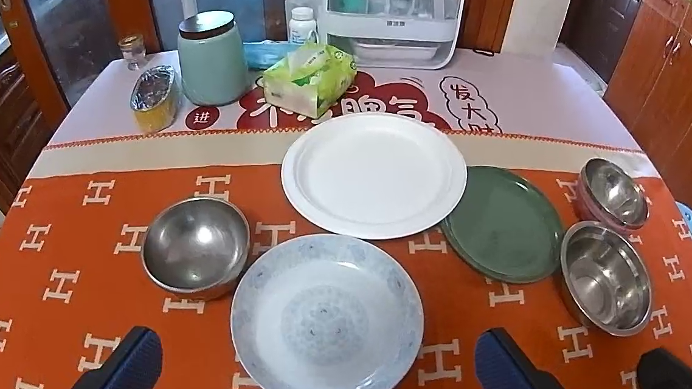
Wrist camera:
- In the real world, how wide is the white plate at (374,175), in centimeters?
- 22.7cm
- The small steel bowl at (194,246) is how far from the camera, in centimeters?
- 37.7cm
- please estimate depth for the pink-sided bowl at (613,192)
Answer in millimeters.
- 403mm
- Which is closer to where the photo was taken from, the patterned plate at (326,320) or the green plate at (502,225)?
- the patterned plate
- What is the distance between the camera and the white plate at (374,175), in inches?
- 18.5in
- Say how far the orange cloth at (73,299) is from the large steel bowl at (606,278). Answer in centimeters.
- 65.4cm
